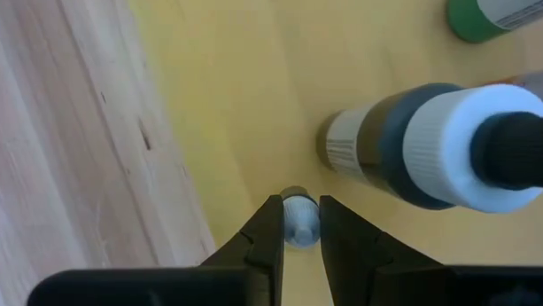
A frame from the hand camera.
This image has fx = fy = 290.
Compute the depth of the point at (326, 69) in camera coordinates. The camera is 151 millimeters from the point at (326, 69).
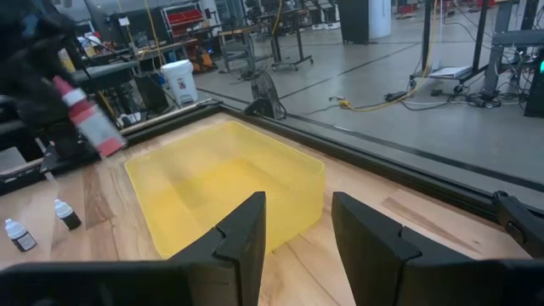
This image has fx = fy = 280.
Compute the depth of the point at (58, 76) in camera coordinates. The camera is 361 millimeters from the point at (58, 76).
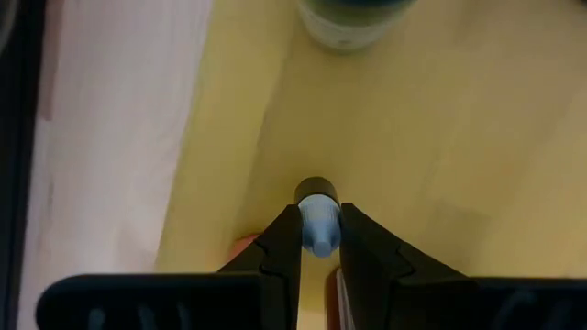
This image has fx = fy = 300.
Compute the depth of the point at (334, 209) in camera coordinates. The camera is 102 millimeters from the point at (334, 209).
